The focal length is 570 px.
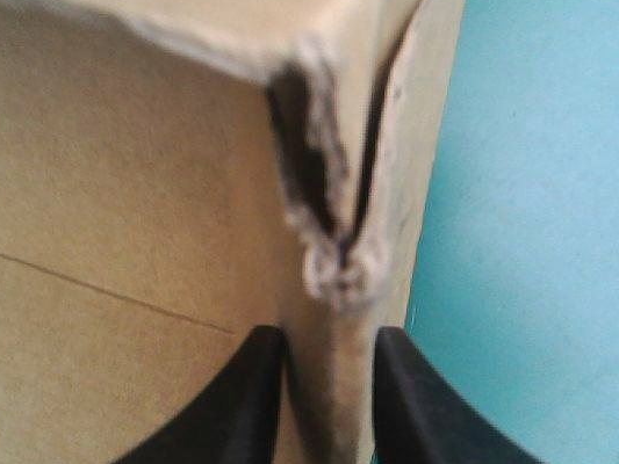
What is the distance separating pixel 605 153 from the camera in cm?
23.1

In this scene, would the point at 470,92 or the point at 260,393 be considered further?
the point at 470,92

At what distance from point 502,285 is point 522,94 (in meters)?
0.08

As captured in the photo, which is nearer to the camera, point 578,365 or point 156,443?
point 156,443

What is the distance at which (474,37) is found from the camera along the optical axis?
24.5cm

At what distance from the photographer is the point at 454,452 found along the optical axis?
0.07 metres

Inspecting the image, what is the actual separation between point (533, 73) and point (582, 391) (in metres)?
0.13

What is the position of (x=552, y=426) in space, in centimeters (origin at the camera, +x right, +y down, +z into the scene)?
(9.7, 7.8, 23.2)

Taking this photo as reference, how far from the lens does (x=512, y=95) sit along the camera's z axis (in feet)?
0.79

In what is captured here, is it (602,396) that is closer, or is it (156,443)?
(156,443)

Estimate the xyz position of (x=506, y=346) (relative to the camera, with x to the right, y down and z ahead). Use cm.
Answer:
(8.2, 4.7, 23.8)

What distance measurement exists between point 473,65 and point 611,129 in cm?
6.1

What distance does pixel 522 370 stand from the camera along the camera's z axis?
0.775ft

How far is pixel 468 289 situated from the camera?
0.797ft

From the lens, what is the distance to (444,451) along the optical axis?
0.08 m

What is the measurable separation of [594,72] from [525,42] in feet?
0.10

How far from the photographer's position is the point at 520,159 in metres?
0.24
